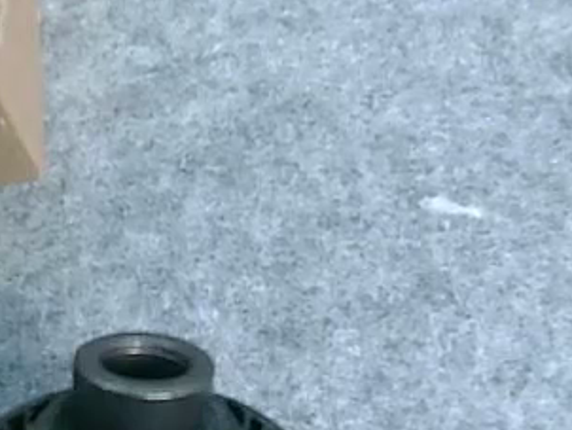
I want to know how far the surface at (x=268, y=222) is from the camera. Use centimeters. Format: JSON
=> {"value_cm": 18.4}
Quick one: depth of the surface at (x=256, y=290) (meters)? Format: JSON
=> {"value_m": 0.180}
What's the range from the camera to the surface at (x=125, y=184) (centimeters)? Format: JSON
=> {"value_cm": 18.5}
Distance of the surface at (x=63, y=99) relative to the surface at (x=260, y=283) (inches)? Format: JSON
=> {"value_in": 2.4}
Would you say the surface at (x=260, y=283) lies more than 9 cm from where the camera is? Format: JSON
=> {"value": true}
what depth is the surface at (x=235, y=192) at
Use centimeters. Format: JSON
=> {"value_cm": 18.6}
